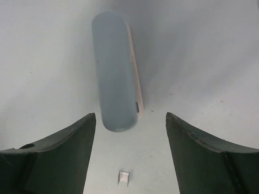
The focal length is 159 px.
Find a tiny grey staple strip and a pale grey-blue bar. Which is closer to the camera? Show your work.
Tiny grey staple strip: at (123, 177), depth ≈ 19.7 cm
Pale grey-blue bar: at (115, 93), depth ≈ 12.8 cm
Comparison: 12.8 < 19.7
Answer: pale grey-blue bar
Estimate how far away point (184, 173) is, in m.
0.096
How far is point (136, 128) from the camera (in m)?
0.182
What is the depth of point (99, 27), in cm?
13.1
